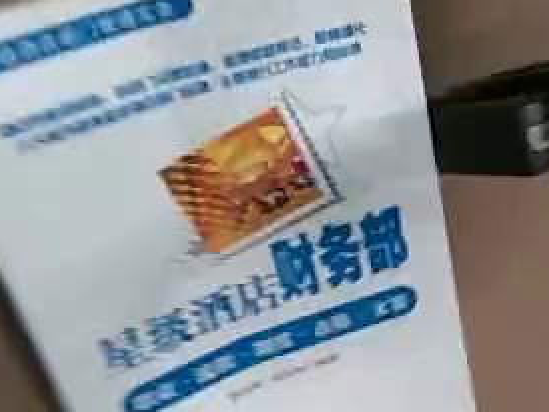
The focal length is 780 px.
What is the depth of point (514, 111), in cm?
29.8
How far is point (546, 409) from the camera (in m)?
0.591
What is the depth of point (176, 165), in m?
0.277
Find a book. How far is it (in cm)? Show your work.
Pixel: (182, 141)
Edge pixels: (13, 303), (427, 123)
Size in pixels = sqrt((427 - 13)**2 + (303 - 123)**2) = 451 px
Actual size ~ 16.9 cm
Distance = focal length * actual size / size in pixels = 780 * 16.9 / 451 = 29.2 cm
